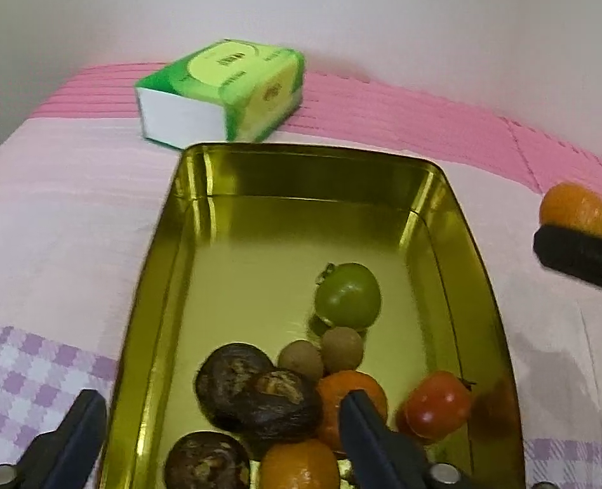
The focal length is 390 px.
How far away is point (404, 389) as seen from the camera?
19.4 cm

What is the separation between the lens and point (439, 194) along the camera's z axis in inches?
9.95

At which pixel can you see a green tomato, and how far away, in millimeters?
[348,295], 195 millimeters

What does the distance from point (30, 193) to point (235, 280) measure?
0.659 ft

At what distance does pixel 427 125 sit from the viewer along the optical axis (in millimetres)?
389

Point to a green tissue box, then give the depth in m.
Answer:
(223,98), 0.263 m

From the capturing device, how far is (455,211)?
0.750 ft

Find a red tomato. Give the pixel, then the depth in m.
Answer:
[437, 404], 0.165 m

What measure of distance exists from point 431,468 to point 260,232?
0.648ft

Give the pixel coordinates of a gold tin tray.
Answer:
(474,255)

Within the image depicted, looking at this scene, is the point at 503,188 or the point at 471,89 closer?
the point at 503,188

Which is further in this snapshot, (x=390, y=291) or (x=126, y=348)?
(x=390, y=291)

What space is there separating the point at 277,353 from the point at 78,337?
0.371ft

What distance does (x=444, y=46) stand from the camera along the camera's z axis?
0.400 m

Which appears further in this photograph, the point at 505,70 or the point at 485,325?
the point at 505,70

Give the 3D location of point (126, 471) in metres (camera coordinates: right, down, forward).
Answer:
(-0.071, 0.096, 0.132)

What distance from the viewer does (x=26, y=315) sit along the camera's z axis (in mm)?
192

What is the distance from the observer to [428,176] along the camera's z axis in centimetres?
25.7

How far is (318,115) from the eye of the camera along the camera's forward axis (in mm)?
377

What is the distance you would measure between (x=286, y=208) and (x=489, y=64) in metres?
0.343

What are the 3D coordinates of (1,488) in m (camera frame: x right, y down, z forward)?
(-0.055, 0.046, 0.046)
